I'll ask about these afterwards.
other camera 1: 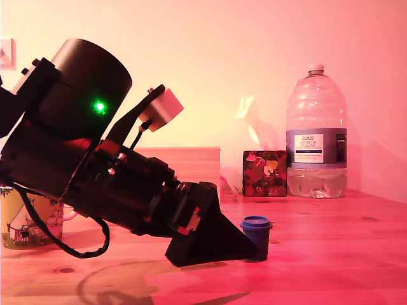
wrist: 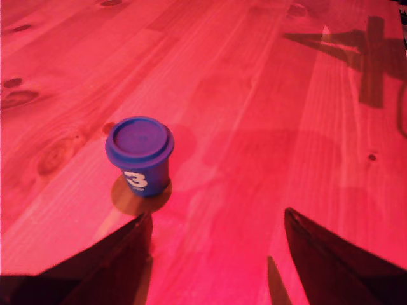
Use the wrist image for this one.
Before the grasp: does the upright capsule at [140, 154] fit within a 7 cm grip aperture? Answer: Yes
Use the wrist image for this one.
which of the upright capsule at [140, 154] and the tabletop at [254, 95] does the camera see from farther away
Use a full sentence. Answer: When the upright capsule at [140, 154] and the tabletop at [254, 95] are compared by camera distance, the farther is the tabletop.
